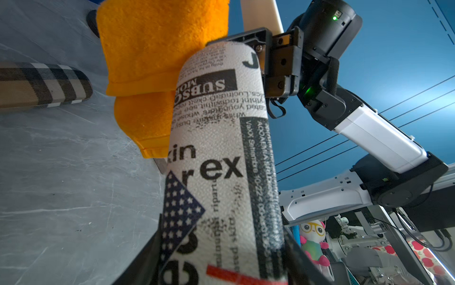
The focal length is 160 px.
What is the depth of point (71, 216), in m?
0.226
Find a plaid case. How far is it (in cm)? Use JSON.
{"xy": [44, 84], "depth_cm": 24.2}
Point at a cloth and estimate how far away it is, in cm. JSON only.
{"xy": [152, 49], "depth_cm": 13.6}
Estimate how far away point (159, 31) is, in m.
0.130
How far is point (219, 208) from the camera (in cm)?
6.9
